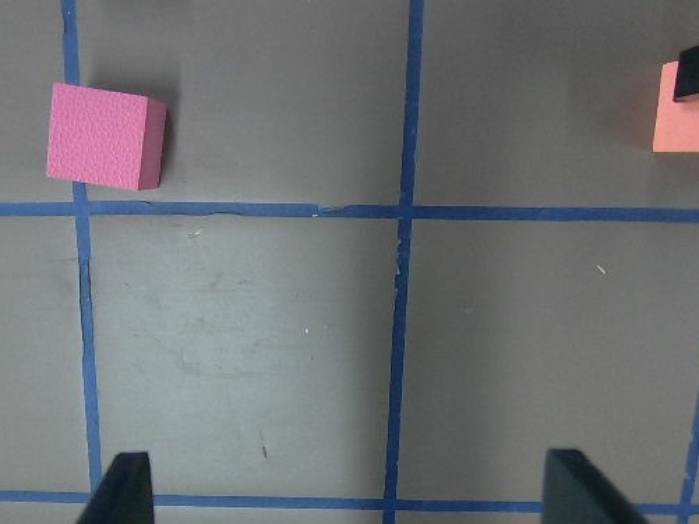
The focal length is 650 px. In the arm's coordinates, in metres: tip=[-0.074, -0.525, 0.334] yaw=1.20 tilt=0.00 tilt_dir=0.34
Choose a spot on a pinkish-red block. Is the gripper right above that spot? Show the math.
Pinkish-red block: at (103, 142)
Spot straight below the gripper: (325, 259)
Offset right in the image ≈ -0.142 m
Offset up in the image ≈ 0.085 m
Image right, in the arm's axes = (cos(yaw), sin(yaw)) = (cos(1.20), sin(1.20)) = (0.362, 0.932)
Image up, in the arm's axes = (-sin(yaw), cos(yaw)) = (-0.932, 0.362)
Move = offset right · image right + offset up · image up = -0.142 · (0.362, 0.932) + 0.085 · (-0.932, 0.362) = (-0.131, -0.102) m
New position = tip + move = (-0.074, -0.525) + (-0.131, -0.102) = (-0.205, -0.627) m
Length of the move = √((-0.131)² + (-0.102)²) = 0.166 m
Lined up (within 0.02 m)? 0.166 ≥ 0.02, so no
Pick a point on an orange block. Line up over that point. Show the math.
Orange block: at (687, 126)
Spot straight below the gripper: (325, 259)
Offset right in the image ≈ 0.242 m
Offset up in the image ≈ 0.092 m
Image right, in the arm's axes = (cos(yaw), sin(yaw)) = (cos(1.20), sin(1.20)) = (0.362, 0.932)
Image up, in the arm's axes = (-sin(yaw), cos(yaw)) = (-0.932, 0.362)
Move = offset right · image right + offset up · image up = 0.242 · (0.362, 0.932) + 0.092 · (-0.932, 0.362) = (0.002, 0.259) m
New position = tip + move = (-0.074, -0.525) + (0.002, 0.259) = (-0.072, -0.266) m
Length of the move = √(0.002² + 0.259²) = 0.259 m
Lined up before the move (within 0.02 m)? 0.259 ≥ 0.02, so no
